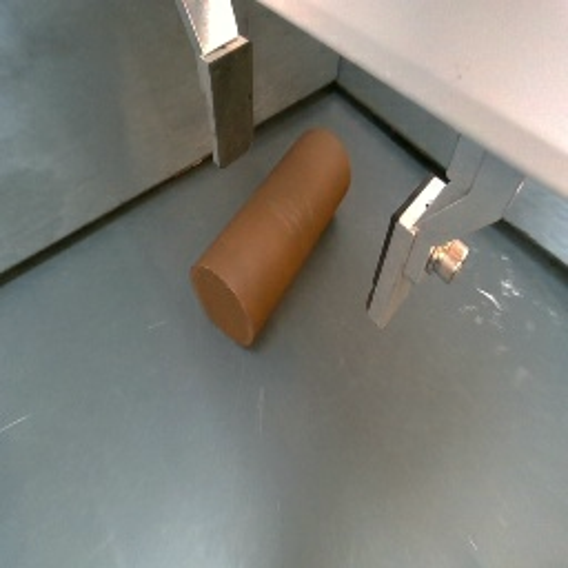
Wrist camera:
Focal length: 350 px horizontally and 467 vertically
How far does the camera sit from pixel (94, 506), in m? Just the number.
0.147
Could you estimate how far pixel (460, 435) is from the camera, in m? Just the number.
0.162
Distance from camera to pixel (311, 225) minus distance to pixel (214, 29): what is it, in m? Just the number.
0.069
How far do you reckon pixel (311, 225) is from pixel (94, 506), in m? Just the number.
0.141
